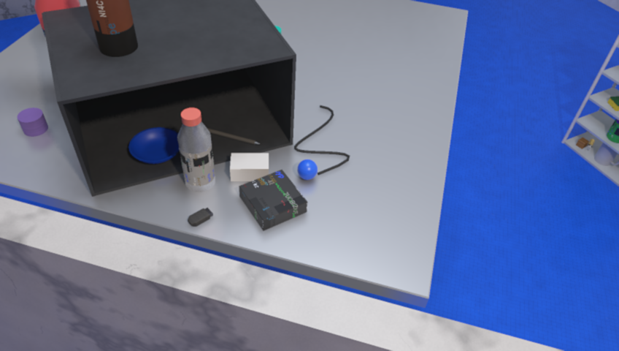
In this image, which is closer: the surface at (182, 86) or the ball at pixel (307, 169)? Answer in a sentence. Comparing how far the surface at (182, 86) and the ball at pixel (307, 169) are from the camera, the nearer is the ball at pixel (307, 169).
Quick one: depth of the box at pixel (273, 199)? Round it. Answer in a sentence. The estimated depth of the box at pixel (273, 199) from the camera is 0.84 m.
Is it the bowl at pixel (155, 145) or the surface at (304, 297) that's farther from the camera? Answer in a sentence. Between the bowl at pixel (155, 145) and the surface at (304, 297), the one lying at greater depth is the bowl at pixel (155, 145).
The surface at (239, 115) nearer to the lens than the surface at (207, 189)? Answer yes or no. No.
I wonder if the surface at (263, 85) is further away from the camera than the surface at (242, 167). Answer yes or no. Yes.
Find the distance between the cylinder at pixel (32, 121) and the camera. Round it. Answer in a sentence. The cylinder at pixel (32, 121) has a depth from the camera of 0.94 m.
